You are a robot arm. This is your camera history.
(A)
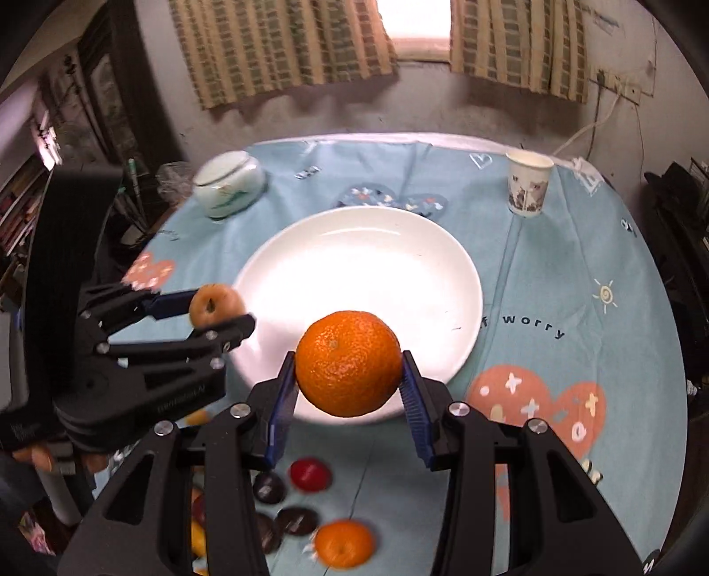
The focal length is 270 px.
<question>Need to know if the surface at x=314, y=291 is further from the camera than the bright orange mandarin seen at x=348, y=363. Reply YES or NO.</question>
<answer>YES</answer>
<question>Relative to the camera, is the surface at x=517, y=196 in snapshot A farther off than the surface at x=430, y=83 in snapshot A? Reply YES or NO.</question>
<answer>NO</answer>
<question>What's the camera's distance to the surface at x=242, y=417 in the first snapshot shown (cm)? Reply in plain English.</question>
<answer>In camera coordinates, the surface at x=242, y=417 in the first snapshot shown has a depth of 7.1 centimetres.</answer>
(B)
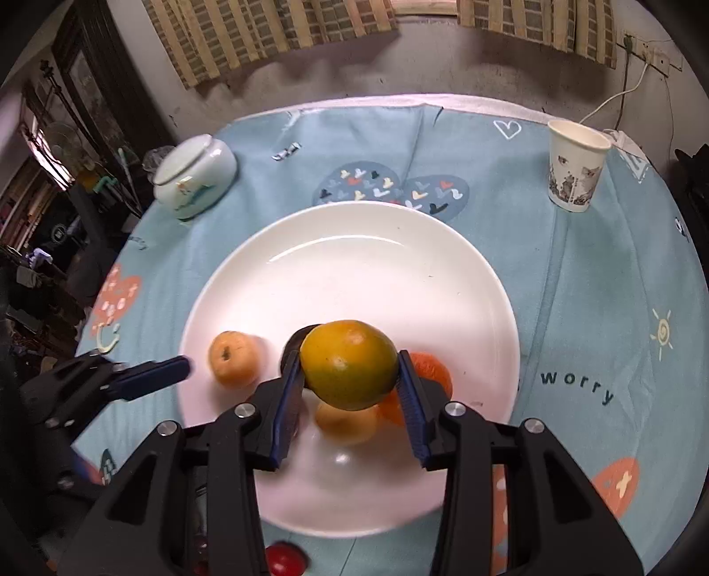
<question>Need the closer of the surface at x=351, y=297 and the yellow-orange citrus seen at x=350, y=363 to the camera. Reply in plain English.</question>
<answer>In this photo, of the surface at x=351, y=297 and the yellow-orange citrus seen at x=350, y=363, the one closer to the camera is the yellow-orange citrus seen at x=350, y=363.</answer>
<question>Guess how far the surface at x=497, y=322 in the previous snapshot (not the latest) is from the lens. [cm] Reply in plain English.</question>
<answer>The depth of the surface at x=497, y=322 in the previous snapshot (not the latest) is 23.9 centimetres.</answer>
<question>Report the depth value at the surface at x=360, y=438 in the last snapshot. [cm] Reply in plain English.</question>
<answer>From the lens, the surface at x=360, y=438 in the last snapshot is about 13.7 centimetres away.</answer>
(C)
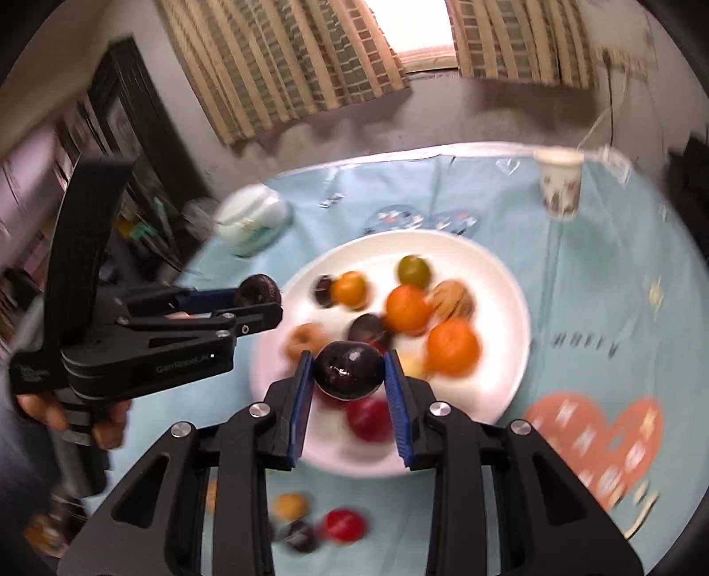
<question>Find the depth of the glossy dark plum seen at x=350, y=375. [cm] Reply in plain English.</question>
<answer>The distance from the camera to the glossy dark plum seen at x=350, y=375 is 11.0 centimetres.</answer>
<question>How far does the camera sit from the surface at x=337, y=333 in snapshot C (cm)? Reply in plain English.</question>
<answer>The estimated depth of the surface at x=337, y=333 in snapshot C from the camera is 27.2 centimetres.</answer>
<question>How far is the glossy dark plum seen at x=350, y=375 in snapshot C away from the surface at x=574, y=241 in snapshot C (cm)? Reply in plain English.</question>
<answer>The vector from the glossy dark plum seen at x=350, y=375 in snapshot C to the surface at x=574, y=241 in snapshot C has a length of 30.5 centimetres.</answer>
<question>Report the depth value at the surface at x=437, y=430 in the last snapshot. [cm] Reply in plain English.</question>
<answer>Along the camera's viewing axis, the surface at x=437, y=430 in the last snapshot is 7.3 centimetres out.</answer>
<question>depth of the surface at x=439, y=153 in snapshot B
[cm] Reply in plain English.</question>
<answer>The range from the camera to the surface at x=439, y=153 in snapshot B is 28.1 centimetres.</answer>
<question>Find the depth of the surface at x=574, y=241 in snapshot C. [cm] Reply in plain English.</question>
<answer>The camera depth at the surface at x=574, y=241 in snapshot C is 23.6 centimetres.</answer>
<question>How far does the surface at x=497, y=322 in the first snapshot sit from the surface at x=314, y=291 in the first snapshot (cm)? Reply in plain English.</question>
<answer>The distance separating the surface at x=314, y=291 in the first snapshot and the surface at x=497, y=322 in the first snapshot is roughly 19.4 centimetres.</answer>
